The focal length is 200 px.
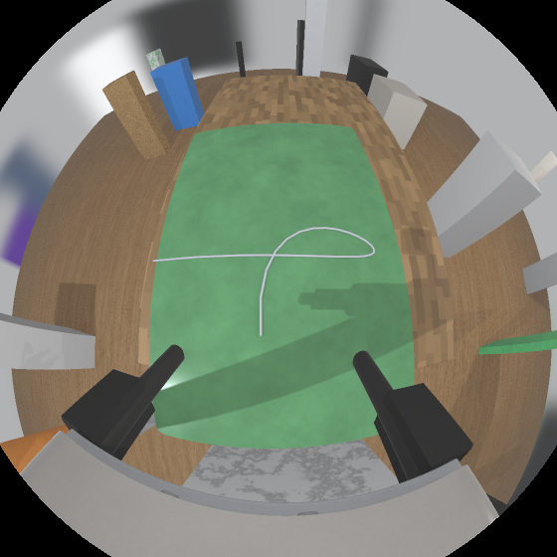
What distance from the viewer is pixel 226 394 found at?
22.5 centimetres

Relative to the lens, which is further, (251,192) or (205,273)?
(251,192)

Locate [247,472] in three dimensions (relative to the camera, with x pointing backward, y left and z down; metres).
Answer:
(-0.364, 0.085, 0.530)

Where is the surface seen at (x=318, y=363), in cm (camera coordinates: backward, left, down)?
(-23.5, -5.1, 10.7)

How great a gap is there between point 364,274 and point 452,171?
2.73 m

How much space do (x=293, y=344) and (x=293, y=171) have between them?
28.2 centimetres

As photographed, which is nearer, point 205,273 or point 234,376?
point 234,376

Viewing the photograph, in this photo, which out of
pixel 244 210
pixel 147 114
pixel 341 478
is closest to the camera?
pixel 244 210

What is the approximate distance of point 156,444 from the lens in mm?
899

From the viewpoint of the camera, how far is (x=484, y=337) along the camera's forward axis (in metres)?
1.05

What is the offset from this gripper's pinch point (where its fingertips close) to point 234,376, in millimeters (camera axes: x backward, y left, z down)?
(-115, 48, 74)

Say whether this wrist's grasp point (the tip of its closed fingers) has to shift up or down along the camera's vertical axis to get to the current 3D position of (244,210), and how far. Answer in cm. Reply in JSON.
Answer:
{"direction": "up", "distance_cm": 15.6}

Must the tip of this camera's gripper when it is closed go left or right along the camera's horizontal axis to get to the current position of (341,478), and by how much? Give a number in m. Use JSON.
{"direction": "right", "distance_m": 0.172}

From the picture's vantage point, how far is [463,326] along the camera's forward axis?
109.3cm

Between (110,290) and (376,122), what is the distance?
187.5cm

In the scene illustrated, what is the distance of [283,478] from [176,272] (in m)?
0.56

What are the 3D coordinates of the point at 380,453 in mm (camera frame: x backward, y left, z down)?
(-874, -687, 1176)

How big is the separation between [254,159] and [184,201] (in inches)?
5.89

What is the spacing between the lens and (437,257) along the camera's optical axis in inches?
10.85

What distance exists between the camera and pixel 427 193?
4.722 feet

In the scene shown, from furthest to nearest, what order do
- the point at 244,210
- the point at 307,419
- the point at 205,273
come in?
the point at 244,210, the point at 205,273, the point at 307,419

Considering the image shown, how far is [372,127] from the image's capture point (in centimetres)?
37.8

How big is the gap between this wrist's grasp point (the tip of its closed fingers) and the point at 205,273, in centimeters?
19.0

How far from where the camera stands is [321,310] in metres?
0.25

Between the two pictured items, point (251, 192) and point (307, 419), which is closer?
point (307, 419)

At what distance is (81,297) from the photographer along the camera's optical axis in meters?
1.20

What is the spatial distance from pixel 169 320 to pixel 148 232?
146.9cm
